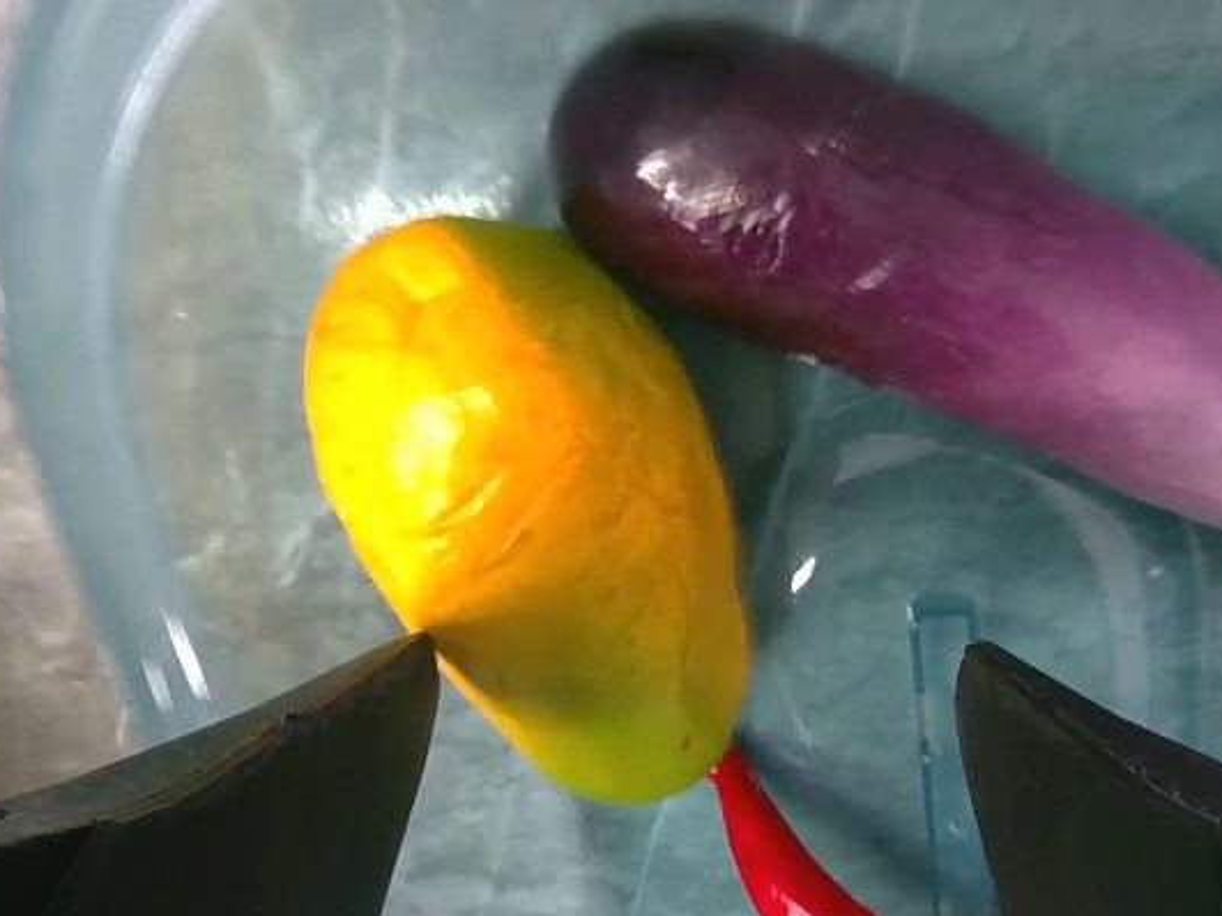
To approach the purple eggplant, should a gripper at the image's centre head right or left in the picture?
Right
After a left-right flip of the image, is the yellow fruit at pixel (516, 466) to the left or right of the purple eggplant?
Right
